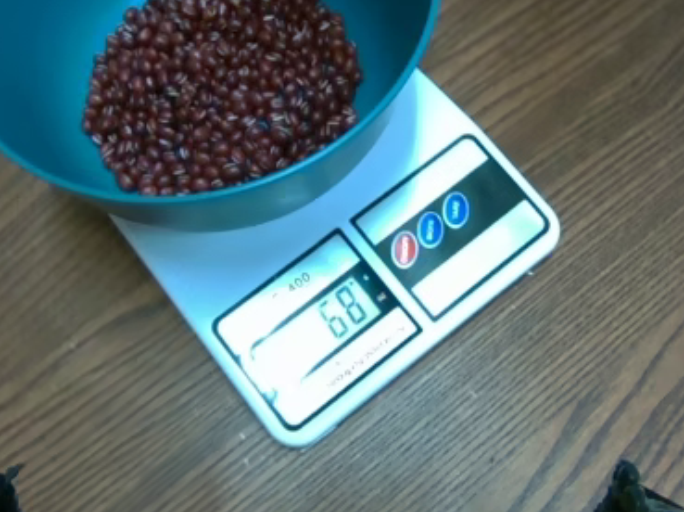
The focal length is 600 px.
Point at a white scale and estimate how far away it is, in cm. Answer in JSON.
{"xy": [321, 295], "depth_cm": 25.0}
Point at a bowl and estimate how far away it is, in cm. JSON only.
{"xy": [32, 10], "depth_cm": 23.5}
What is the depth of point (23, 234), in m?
0.288
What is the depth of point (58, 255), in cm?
28.4
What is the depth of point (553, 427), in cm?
24.6
